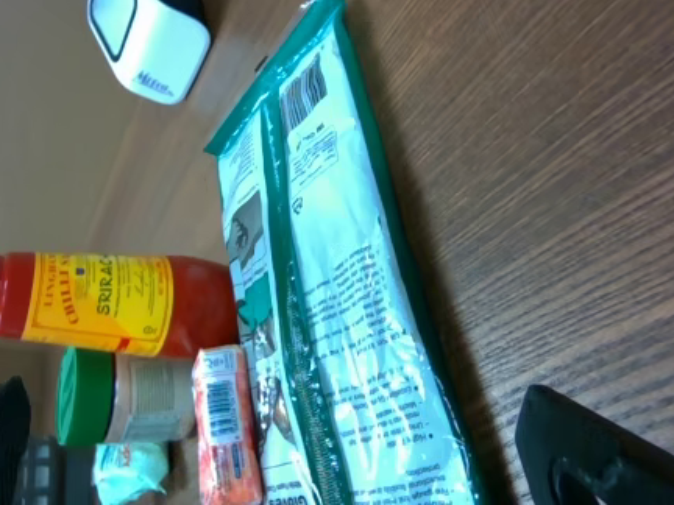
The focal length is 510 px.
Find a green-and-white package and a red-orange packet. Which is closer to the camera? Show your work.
Green-and-white package: pixel (361, 432), depth ~ 18.4 cm
Red-orange packet: pixel (228, 463), depth ~ 22.8 cm
Comparison: 18.4 < 22.8
Closer: green-and-white package
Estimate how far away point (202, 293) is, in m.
0.28
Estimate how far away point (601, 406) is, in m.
0.13
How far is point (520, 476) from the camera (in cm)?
14.5
